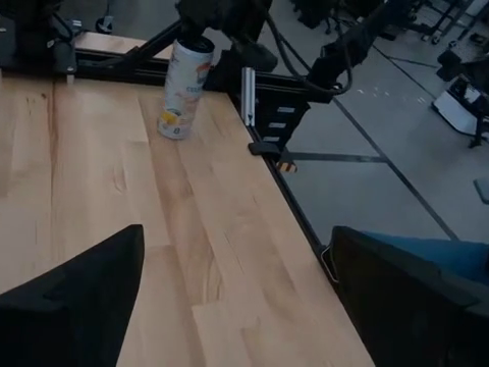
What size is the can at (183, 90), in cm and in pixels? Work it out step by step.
True span ~ 15.4 cm
Endpoints: (172, 137), (195, 40)
Span in pixels = sqrt((195 - 172)**2 + (137 - 40)**2) = 100 px
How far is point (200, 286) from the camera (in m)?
0.380
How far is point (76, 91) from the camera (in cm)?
55.7
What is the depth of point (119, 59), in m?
0.594
